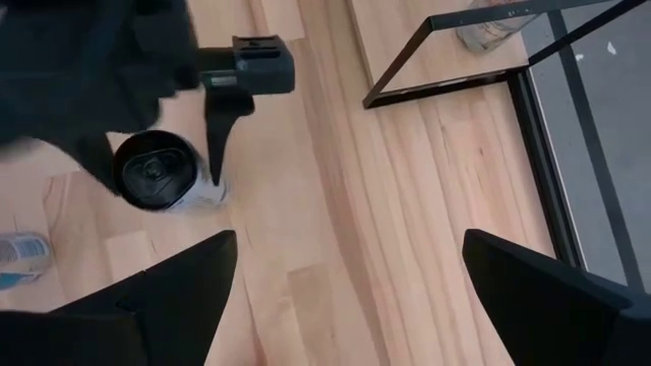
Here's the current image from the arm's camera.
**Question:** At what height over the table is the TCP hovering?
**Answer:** 27.9 cm

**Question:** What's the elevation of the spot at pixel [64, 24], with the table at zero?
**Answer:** 26.0 cm

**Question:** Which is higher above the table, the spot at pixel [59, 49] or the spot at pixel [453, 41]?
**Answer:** the spot at pixel [59, 49]

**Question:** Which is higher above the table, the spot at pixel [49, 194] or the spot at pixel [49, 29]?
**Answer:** the spot at pixel [49, 29]

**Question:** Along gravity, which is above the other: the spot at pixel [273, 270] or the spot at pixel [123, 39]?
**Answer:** the spot at pixel [123, 39]

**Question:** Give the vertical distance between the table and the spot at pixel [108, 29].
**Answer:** 26.0 cm

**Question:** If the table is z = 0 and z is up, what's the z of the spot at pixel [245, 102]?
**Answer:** 19.3 cm

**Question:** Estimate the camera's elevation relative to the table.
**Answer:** 38.6 cm

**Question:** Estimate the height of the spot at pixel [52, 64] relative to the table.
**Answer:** 26.6 cm

